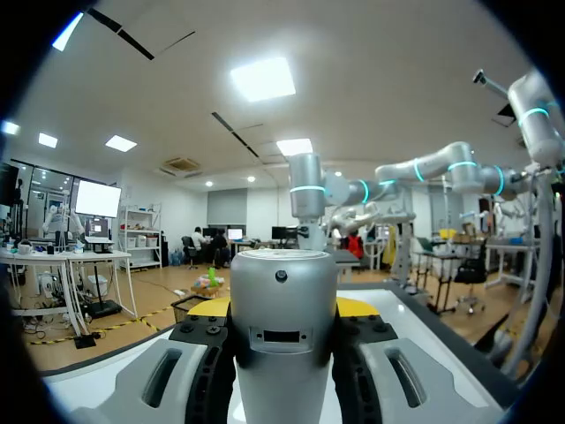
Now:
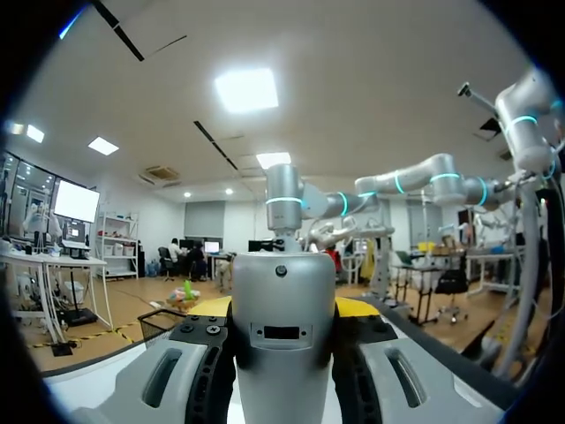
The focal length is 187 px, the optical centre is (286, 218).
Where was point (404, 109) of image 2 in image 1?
[422, 94]
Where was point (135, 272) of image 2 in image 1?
[159, 262]
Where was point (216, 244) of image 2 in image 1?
[239, 231]
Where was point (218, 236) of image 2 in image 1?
[241, 223]
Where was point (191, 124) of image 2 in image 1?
[208, 115]
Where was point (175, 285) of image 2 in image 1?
[199, 273]
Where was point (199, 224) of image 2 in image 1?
[222, 212]
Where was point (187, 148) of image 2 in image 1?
[207, 139]
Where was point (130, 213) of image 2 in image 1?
[152, 205]
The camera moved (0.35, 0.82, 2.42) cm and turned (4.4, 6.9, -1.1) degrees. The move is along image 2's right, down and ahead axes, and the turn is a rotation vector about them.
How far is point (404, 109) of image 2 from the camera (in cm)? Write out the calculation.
Same point in image 1: (422, 94)
Lens distortion: too large to triangulate
Depth by eye: about 176.9 cm
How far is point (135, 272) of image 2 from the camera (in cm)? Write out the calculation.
Same point in image 1: (159, 262)
Lens distortion: too large to triangulate
Depth by eye: about 340.7 cm
